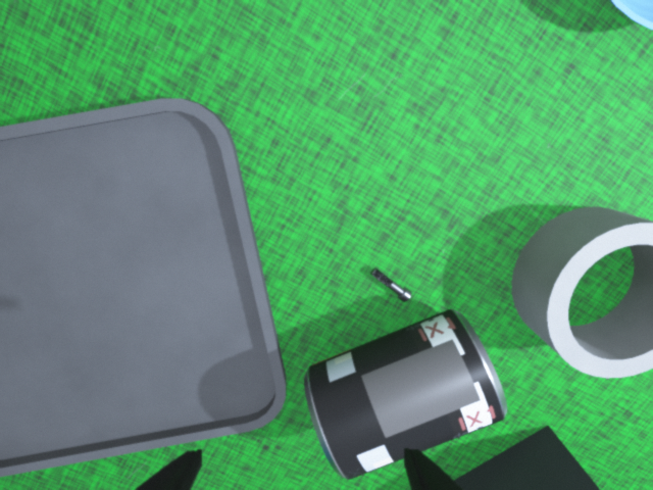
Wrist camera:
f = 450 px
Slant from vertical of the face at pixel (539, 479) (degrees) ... 0 degrees
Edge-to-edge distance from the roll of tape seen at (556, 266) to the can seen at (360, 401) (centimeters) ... 4.3 centimeters
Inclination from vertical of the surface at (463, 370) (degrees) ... 57 degrees
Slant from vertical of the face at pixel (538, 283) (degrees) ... 0 degrees
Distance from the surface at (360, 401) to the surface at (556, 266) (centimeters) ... 14.2 centimeters
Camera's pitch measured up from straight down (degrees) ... 16 degrees
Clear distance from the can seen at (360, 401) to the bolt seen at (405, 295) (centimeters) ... 1.6 centimeters
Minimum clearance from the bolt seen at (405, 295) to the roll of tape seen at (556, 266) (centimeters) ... 7.2 centimeters
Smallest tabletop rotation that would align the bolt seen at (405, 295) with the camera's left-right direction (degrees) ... 38 degrees
